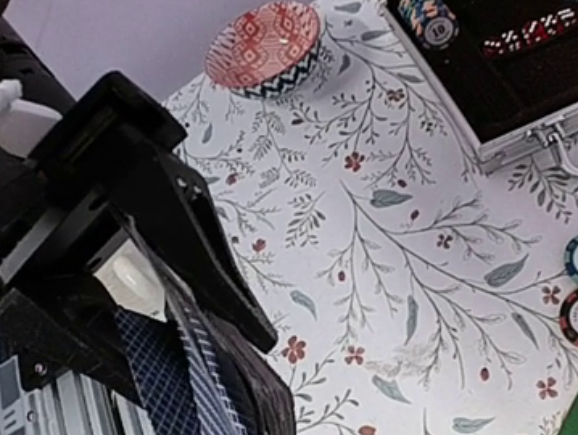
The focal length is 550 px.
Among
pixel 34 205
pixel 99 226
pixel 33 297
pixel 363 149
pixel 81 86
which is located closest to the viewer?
pixel 34 205

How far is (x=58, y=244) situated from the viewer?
0.174m

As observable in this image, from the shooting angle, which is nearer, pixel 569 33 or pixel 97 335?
pixel 97 335

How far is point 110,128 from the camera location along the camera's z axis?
171 millimetres

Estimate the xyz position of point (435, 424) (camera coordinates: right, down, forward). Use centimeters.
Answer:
(9.3, 12.9, 32.1)

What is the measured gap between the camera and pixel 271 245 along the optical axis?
0.444 meters

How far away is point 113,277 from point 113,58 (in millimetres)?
331

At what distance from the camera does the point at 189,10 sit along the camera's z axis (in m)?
0.613

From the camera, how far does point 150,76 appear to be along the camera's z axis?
65.6 cm

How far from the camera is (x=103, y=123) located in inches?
6.77

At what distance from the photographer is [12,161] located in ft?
0.415

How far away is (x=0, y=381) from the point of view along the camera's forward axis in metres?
0.493

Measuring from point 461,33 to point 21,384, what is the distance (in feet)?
1.724

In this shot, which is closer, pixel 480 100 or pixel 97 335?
pixel 97 335

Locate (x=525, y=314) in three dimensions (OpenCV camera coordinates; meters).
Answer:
(0.155, 0.062, 0.333)

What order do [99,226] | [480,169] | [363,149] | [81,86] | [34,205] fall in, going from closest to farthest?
[34,205]
[99,226]
[480,169]
[363,149]
[81,86]

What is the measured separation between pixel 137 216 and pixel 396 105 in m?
0.343

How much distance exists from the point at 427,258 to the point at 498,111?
5.17 inches

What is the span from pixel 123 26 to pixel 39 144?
482 millimetres

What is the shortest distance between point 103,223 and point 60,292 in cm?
3.1

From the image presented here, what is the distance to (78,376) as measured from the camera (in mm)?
457

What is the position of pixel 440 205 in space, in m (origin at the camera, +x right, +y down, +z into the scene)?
(0.113, -0.010, 0.400)

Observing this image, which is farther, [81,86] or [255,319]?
[81,86]
